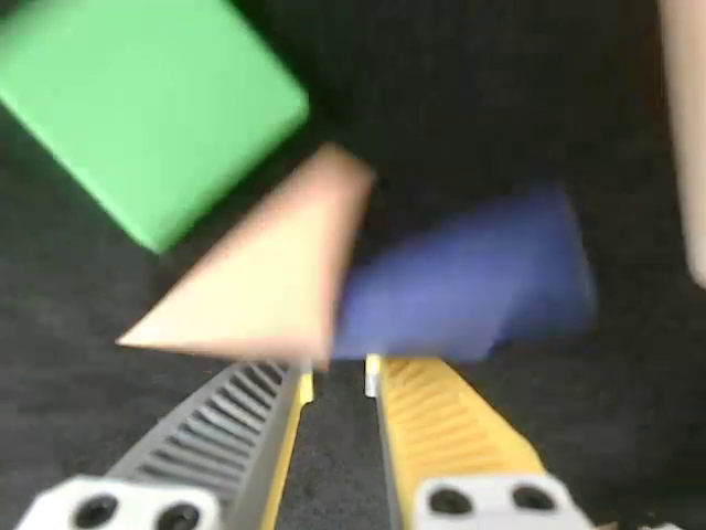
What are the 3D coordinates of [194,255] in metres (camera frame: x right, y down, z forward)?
(-0.034, -0.001, 0.117)

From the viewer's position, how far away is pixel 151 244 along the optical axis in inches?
4.28

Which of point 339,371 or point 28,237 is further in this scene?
point 339,371

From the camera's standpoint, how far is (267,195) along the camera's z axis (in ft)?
0.376

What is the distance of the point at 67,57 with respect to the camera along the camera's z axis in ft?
0.310

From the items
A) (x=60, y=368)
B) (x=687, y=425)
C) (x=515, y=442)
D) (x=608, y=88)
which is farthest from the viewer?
(x=687, y=425)

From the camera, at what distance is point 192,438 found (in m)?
0.090

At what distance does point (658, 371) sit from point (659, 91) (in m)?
0.083

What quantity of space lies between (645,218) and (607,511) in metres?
0.116

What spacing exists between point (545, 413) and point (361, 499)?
0.065 m

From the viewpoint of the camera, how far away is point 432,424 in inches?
3.72

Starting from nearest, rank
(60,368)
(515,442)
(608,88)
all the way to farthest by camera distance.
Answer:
(515,442) < (608,88) < (60,368)

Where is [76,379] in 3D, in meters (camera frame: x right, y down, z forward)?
(-0.068, 0.031, 0.130)

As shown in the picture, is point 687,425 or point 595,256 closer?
point 595,256

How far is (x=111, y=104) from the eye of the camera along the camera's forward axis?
9.8 centimetres

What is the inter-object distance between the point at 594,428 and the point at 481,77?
11.5cm

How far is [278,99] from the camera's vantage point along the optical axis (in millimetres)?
102

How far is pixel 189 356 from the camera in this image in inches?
5.11

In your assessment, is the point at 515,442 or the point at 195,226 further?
the point at 195,226

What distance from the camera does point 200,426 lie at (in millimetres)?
93

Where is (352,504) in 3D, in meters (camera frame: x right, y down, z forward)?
(0.004, 0.080, 0.164)

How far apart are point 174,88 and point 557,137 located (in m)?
0.082

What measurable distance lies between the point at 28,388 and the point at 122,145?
0.243 feet
